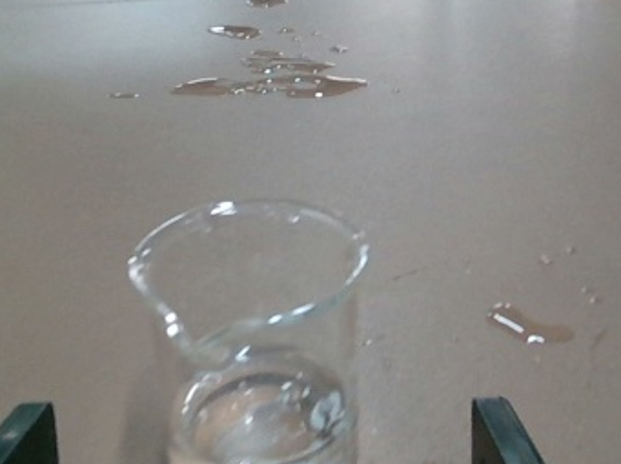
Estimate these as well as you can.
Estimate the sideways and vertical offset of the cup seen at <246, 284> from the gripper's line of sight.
left 0.005 meters; up 0.027 meters
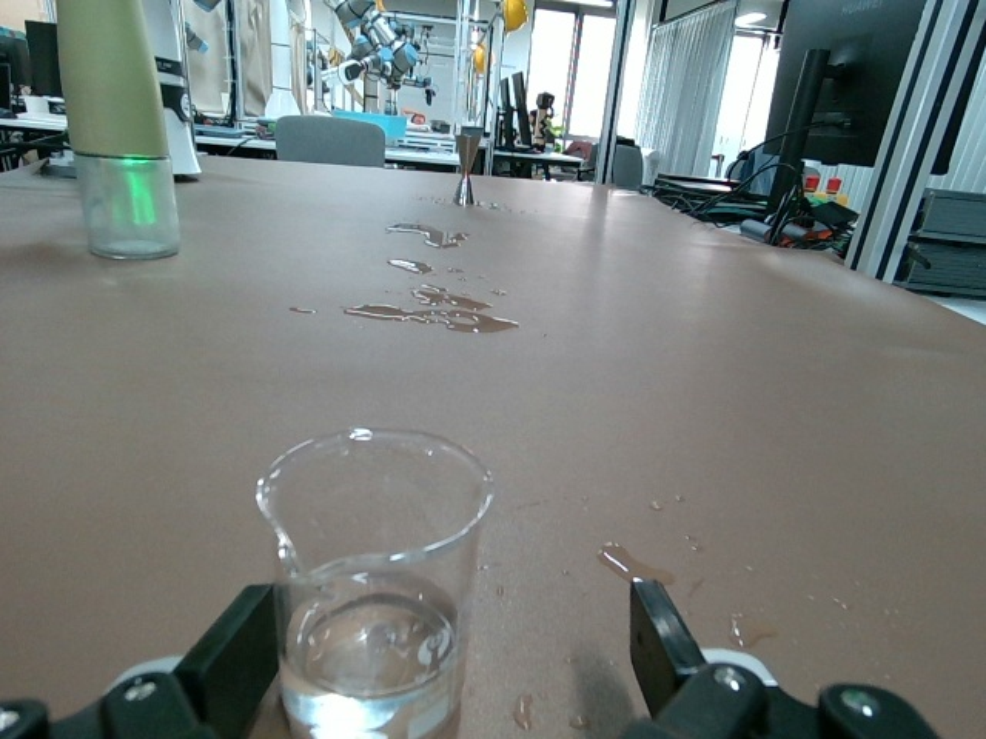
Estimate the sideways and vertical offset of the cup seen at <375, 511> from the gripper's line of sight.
left 0.021 meters; up 0.024 meters
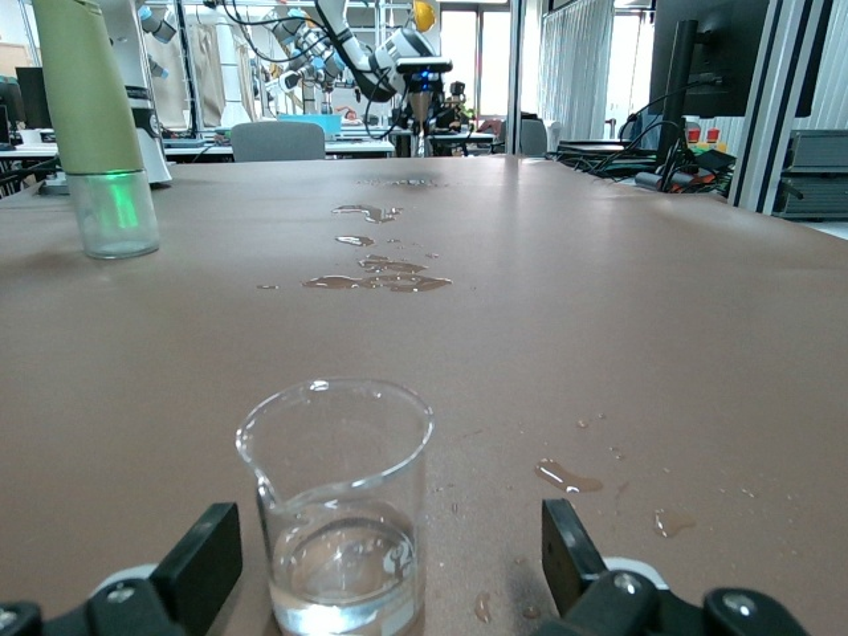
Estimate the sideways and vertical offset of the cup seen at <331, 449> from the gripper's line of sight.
left 0.017 meters; up 0.023 meters
